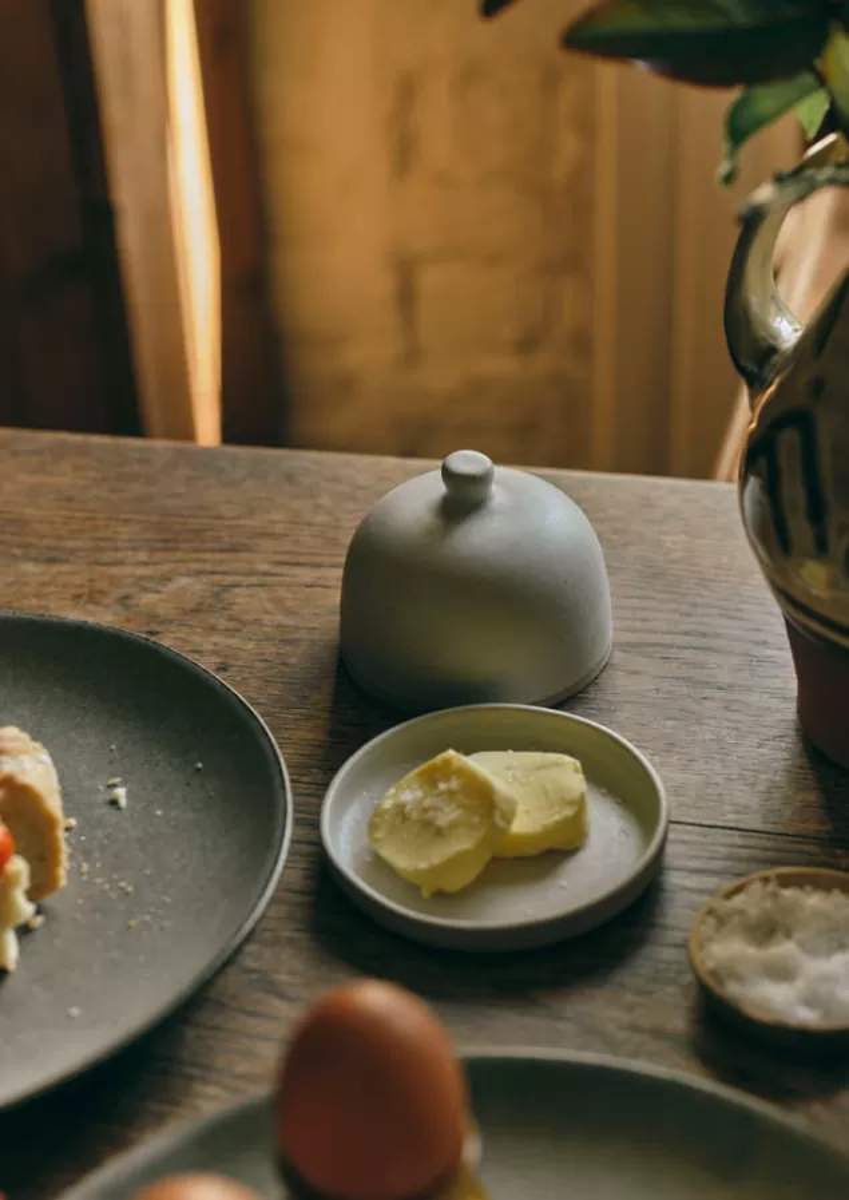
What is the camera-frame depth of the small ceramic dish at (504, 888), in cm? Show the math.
Edges: (320, 827), (668, 827)
True size across the line of sight ≈ 15.3 cm
Size in the image = 668 − 320 = 348 px
Focal length ≈ 1280 px
Depth = focal length × true size / size in the image = 1280 × 15.3 / 348 = 56.3 cm
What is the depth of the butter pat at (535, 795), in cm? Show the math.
Edges: (472, 761), (579, 761)
True size across the line of sight ≈ 4.7 cm
Size in the image = 579 − 472 = 107 px
Depth = focal length × true size / size in the image = 1280 × 4.7 / 107 = 56.2 cm
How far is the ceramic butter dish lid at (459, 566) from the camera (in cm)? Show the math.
Edges: (340, 584), (610, 584)
True size across the line of sight ≈ 13.8 cm
Size in the image = 610 − 340 = 270 px
Depth = focal length × true size / size in the image = 1280 × 13.8 / 270 = 65.4 cm
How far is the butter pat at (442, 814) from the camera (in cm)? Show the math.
Edges: (486, 773), (397, 875)
True size across the line of sight ≈ 5.8 cm
Size in the image = √((486 − 397)² + (875 − 773)²) = 135 px
Depth = focal length × true size / size in the image = 1280 × 5.8 / 135 = 55.0 cm
